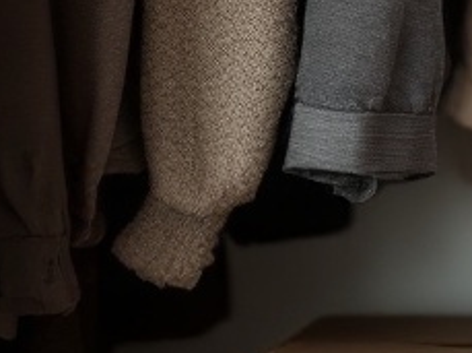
1. depth of the ribbed cuff @ (359, 145)
Measure in meters.
1.64
2. distance the ribbed cuff @ (359, 145) and the spot at (44, 102)
Measure in meters.
0.19
3. Distance of the spot at (97, 48) from the lens? Measure in meters.
1.67
4. Is it more than 3 m from the camera to the spot at (44, 102)? (Y/N)
N
5. distance from camera to the spot at (369, 34)? Measure in meters.
1.65
6. What's the 3D distance the spot at (369, 34) to the spot at (97, 48)? Measure in meters.
0.17
